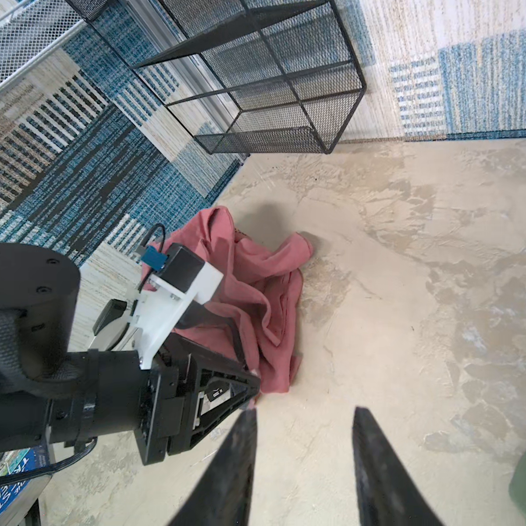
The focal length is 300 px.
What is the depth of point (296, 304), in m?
0.39
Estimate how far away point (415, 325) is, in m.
0.30
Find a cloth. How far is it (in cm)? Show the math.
Location: (257, 294)
Edges: (222, 316), (312, 254)
Size in the image = √((312 - 222)² + (316 - 254)²) = 109 px
True size ≈ 13.7 cm
Distance from the camera = focal length · true size / size in the image = 300 · 13.7 / 109 = 37.7 cm
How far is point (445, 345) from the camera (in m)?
0.28
